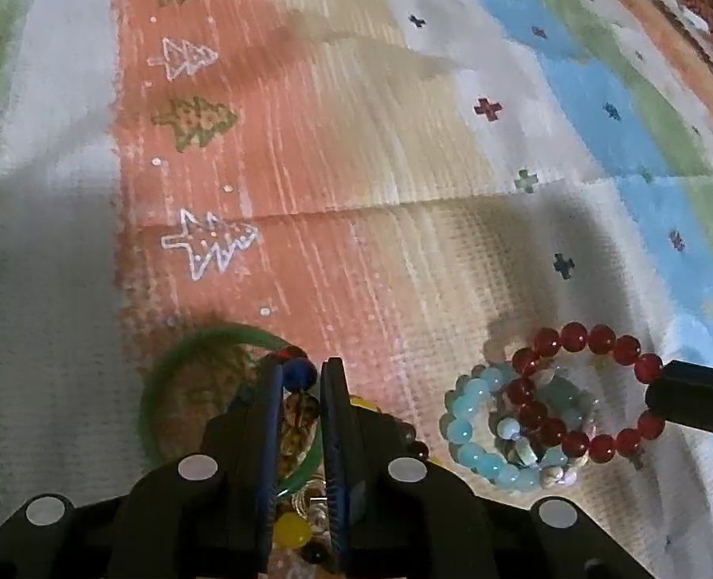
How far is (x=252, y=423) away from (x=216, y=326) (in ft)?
0.357

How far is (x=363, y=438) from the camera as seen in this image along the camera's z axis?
9.3cm

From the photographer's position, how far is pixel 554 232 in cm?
27.9

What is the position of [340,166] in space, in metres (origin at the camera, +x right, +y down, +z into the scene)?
(-0.008, -0.064, 0.253)

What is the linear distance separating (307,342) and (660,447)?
0.705 ft

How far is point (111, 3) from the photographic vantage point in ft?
0.848

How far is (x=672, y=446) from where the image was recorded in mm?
239

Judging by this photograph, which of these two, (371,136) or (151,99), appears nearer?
(151,99)

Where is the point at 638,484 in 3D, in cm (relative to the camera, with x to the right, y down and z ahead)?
(15.6, 10.7, 22.1)

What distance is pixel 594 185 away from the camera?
307 millimetres

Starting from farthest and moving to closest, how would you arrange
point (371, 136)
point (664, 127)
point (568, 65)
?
point (664, 127) → point (568, 65) → point (371, 136)

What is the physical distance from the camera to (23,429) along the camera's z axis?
0.152m

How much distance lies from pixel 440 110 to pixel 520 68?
4.22 inches

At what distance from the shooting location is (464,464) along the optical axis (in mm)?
203

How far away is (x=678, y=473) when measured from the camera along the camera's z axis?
0.232 meters

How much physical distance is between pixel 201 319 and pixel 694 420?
0.207 metres

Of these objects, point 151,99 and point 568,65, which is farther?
point 568,65

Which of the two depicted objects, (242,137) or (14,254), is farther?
(242,137)

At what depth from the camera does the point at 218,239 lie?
0.701ft

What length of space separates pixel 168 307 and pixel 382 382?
0.097 meters

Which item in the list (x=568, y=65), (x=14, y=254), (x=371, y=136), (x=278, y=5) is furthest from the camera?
(x=568, y=65)

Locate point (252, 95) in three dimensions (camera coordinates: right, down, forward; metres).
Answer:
(-0.057, -0.109, 0.254)

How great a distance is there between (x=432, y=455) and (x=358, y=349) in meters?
0.057
